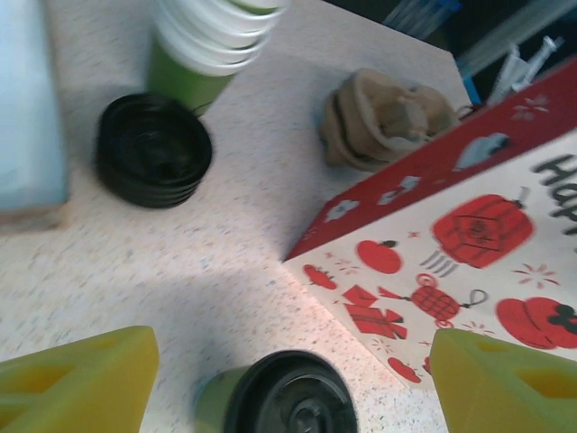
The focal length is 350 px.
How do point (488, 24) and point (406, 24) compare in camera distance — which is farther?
point (488, 24)

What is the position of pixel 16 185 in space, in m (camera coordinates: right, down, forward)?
(-0.191, -0.022, 0.244)

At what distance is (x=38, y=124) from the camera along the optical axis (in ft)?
0.864

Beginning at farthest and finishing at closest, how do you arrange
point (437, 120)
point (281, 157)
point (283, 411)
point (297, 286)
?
1. point (437, 120)
2. point (281, 157)
3. point (297, 286)
4. point (283, 411)

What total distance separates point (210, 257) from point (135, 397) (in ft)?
0.815

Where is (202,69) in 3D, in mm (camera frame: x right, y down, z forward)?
(-67, -114, 271)

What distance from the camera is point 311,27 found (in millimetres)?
538

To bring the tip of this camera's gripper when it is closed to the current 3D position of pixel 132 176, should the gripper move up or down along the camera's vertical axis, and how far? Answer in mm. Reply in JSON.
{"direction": "up", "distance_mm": 63}

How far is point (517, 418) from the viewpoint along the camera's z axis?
5.9cm

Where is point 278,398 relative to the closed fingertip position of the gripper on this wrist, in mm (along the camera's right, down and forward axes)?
(-7, 67, 100)

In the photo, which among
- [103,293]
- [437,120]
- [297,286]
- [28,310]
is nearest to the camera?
[28,310]

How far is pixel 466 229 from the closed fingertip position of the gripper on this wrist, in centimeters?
17.8

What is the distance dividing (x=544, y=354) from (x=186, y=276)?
278 mm

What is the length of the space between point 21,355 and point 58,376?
8.68 inches

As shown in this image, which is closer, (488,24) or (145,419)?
(145,419)

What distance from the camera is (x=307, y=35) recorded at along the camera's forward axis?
52.5cm

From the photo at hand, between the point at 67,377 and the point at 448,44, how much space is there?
895 millimetres

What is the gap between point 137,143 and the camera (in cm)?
28.6

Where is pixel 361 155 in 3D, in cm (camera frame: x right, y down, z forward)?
(8.3, -6.8, 39.7)

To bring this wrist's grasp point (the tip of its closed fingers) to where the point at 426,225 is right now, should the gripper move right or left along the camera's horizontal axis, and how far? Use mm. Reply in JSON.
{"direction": "right", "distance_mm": 95}

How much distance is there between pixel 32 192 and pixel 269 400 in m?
0.216

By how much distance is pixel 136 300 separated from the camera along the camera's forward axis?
28.2cm

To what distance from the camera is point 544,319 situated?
0.787ft

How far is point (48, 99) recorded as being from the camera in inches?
10.73

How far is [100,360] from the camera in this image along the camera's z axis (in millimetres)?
70

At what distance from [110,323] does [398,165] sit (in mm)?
286
